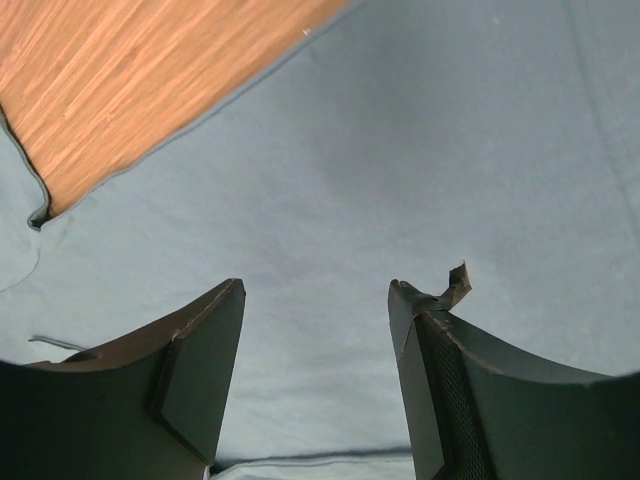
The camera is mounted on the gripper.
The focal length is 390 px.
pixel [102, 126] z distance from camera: 26.5 cm
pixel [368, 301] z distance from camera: 24.7 cm
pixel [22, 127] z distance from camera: 29.2 cm
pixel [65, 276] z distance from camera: 34.7 cm
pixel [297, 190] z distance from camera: 23.2 cm
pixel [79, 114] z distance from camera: 26.8 cm
